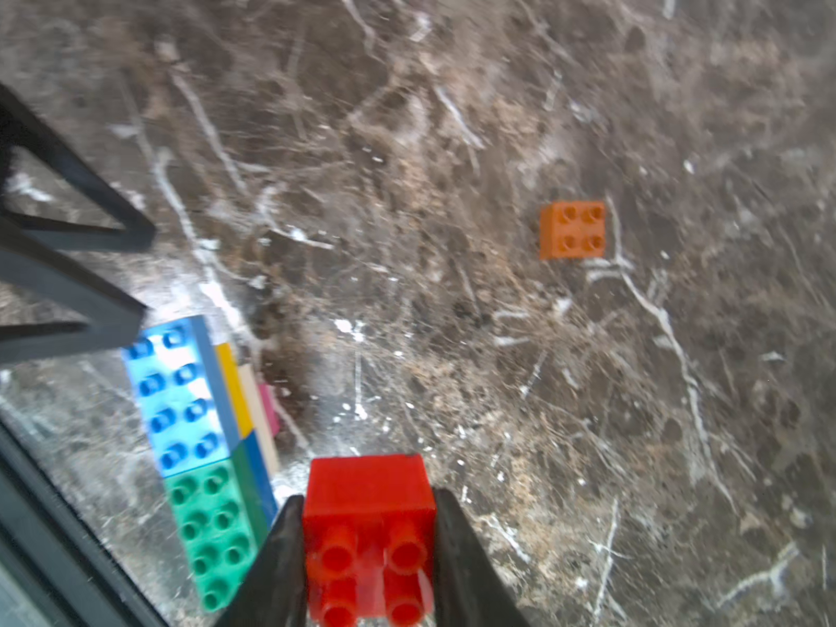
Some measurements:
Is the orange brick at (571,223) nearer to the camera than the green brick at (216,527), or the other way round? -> The green brick
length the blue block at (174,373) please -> ~0.063 meters
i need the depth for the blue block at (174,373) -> ~0.159 meters
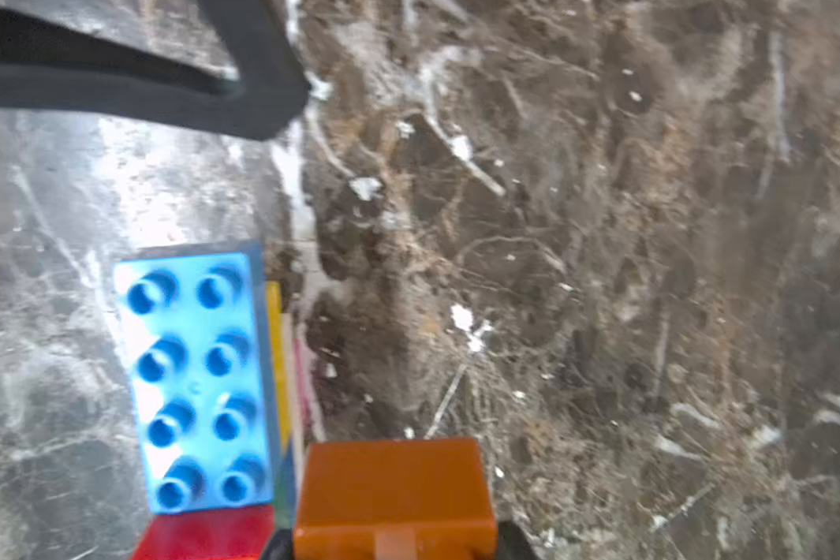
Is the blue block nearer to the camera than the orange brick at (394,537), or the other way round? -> The orange brick
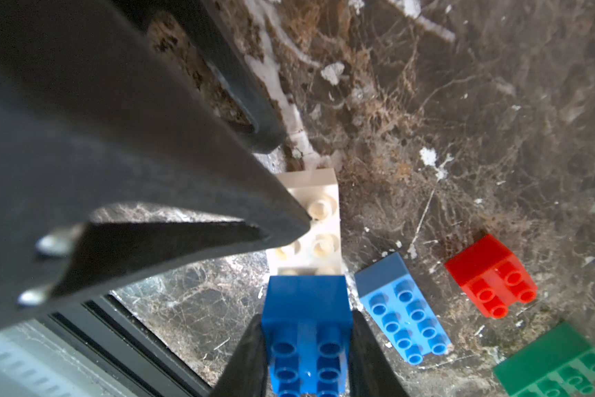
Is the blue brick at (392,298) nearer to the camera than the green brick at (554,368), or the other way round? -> The blue brick
